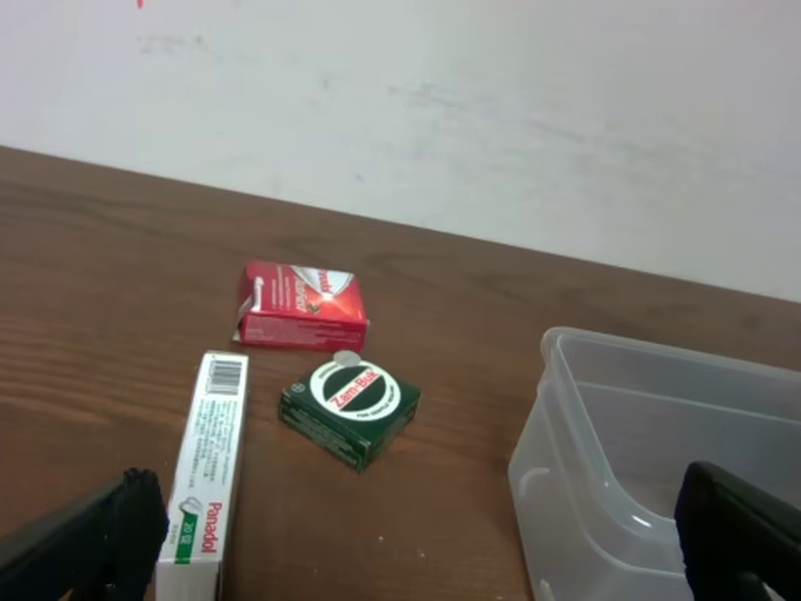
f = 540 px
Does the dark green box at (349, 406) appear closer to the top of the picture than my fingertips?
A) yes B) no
A) yes

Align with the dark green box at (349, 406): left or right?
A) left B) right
A) left

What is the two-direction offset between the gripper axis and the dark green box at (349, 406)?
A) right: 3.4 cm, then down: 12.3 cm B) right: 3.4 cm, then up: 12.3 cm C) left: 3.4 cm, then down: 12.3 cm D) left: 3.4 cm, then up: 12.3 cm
C) left: 3.4 cm, then down: 12.3 cm

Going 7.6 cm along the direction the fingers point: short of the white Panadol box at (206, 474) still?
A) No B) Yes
B) Yes

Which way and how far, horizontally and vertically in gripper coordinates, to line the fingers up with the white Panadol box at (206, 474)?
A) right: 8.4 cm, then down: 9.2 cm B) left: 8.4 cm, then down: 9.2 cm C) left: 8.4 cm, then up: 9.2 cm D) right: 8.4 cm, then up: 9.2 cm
B) left: 8.4 cm, then down: 9.2 cm

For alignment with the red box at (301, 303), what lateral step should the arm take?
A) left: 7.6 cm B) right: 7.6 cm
A) left: 7.6 cm

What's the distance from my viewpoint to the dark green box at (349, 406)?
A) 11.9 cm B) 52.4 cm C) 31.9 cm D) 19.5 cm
C) 31.9 cm

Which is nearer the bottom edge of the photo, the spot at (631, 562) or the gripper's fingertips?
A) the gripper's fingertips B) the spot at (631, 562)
B) the spot at (631, 562)

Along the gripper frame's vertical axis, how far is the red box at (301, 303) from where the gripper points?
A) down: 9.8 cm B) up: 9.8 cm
A) down: 9.8 cm

